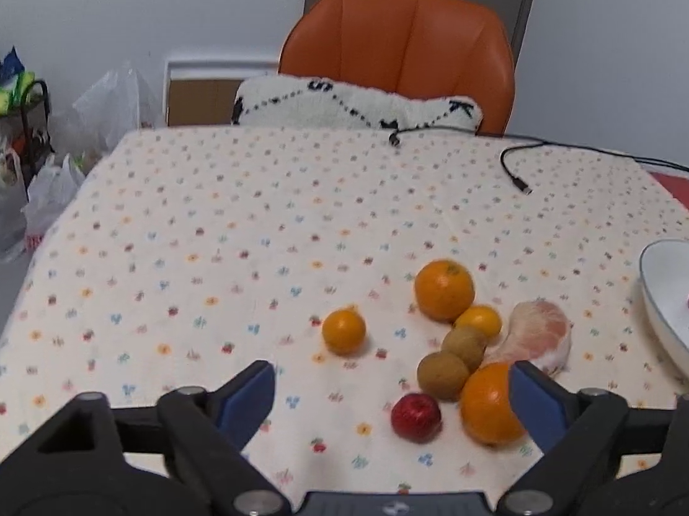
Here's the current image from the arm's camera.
If one arm comes in from the left edge of the photo and another from the right, which arm is farther from the peeled pomelo segment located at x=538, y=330, right or left?
Answer:
left
Suppose the peeled pomelo segment gets flicked horizontally so it leaves the picture as soon as possible. Does it go right or left?
Answer:
right
